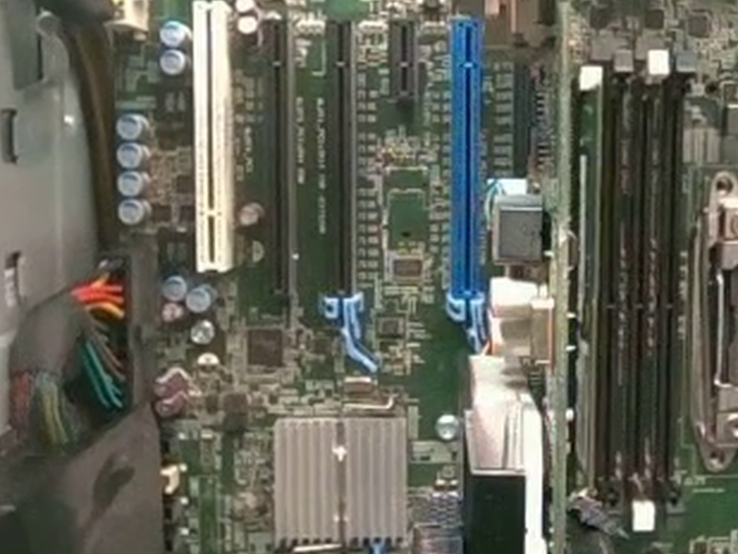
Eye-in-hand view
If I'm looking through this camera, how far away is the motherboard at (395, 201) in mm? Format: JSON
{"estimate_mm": 314}

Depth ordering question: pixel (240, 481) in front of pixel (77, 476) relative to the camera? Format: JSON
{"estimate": false}

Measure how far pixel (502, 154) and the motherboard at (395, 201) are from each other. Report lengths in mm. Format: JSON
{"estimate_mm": 39}

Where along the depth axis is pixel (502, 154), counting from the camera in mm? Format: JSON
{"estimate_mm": 308}

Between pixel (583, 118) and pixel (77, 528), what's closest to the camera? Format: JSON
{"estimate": "pixel (77, 528)"}

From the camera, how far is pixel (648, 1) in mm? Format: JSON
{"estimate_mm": 300}

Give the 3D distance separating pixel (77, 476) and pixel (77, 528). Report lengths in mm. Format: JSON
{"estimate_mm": 12}

